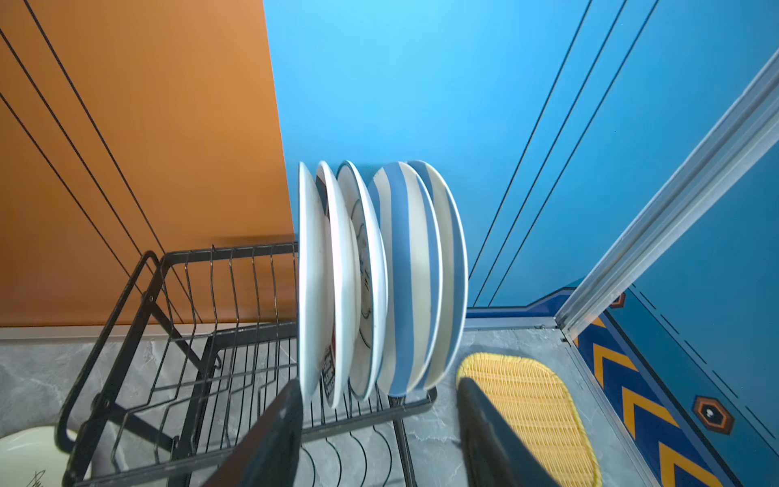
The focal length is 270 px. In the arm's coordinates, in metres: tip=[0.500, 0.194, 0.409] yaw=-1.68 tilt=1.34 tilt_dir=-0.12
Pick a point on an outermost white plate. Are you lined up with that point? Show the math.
Outermost white plate: at (313, 274)
Going straight down, the gripper lands: below the picture
Offset right in the picture ≈ -0.041 m
Offset up in the picture ≈ 0.073 m
Picture right, in the arm's axes = (cos(yaw), sin(yaw)) = (cos(-1.68), sin(-1.68)) = (-0.109, -0.994)
Picture up, in the arm's axes = (-sin(yaw), cos(yaw)) = (0.994, -0.109)
Move = offset right * picture right + offset up * picture up = -0.041 * (-0.109, -0.994) + 0.073 * (0.994, -0.109) = (0.077, 0.033) m
Goal = tip + move = (0.500, 0.194) + (0.077, 0.033) = (0.577, 0.227) m
Length of the move = sqrt(0.077^2 + 0.033^2) = 0.084 m
Lined up (within 0.02 m)? 0.084 >= 0.02, so no
